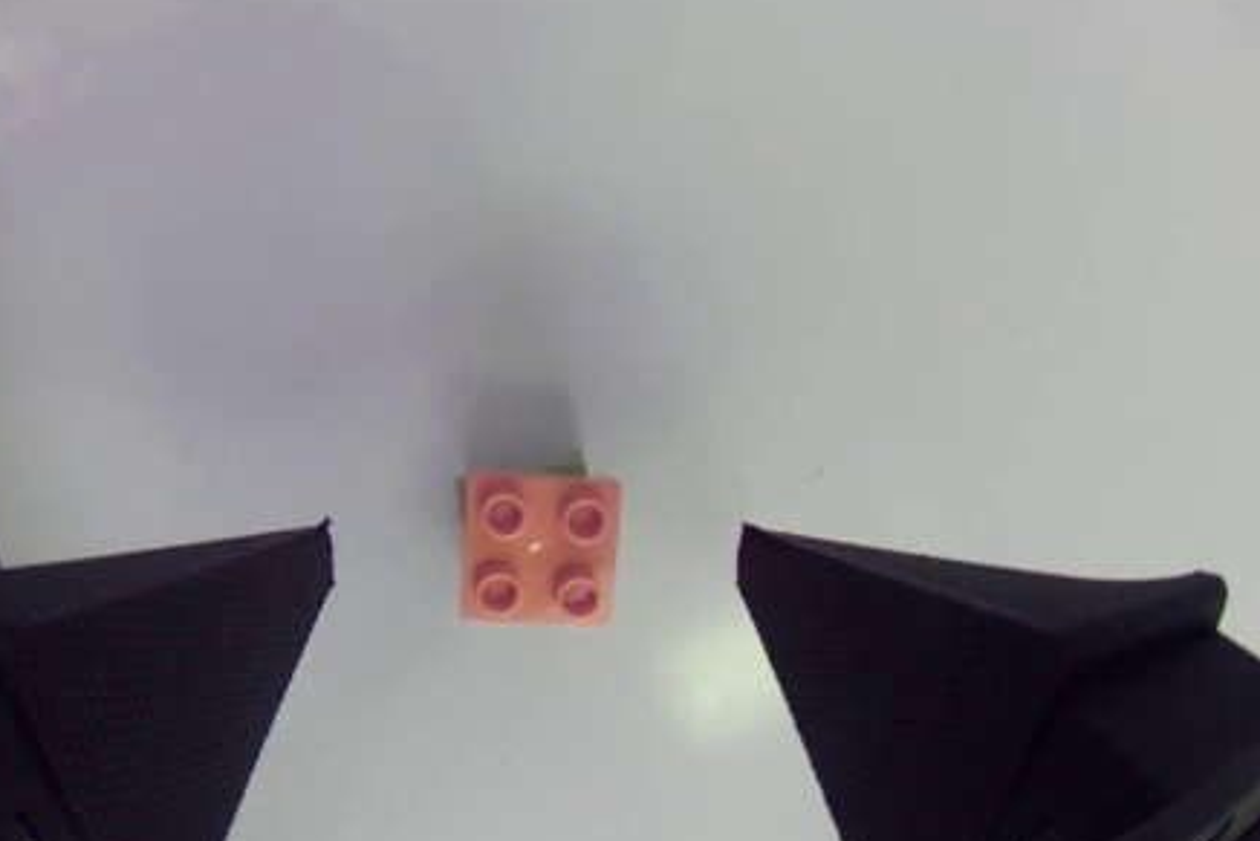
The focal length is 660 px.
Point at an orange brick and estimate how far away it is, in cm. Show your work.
Position in the image: (541, 550)
Edge pixels: (464, 544), (614, 550)
Span in the image = √((614 − 464)² + (550 − 544)²) = 150 px
True span ≈ 3.1 cm
Distance from the camera = focal length × true span / span in the image = 660 × 3.1 / 150 = 13.6 cm
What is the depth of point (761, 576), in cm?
9.8
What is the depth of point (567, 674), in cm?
16.8
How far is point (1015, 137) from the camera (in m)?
0.169
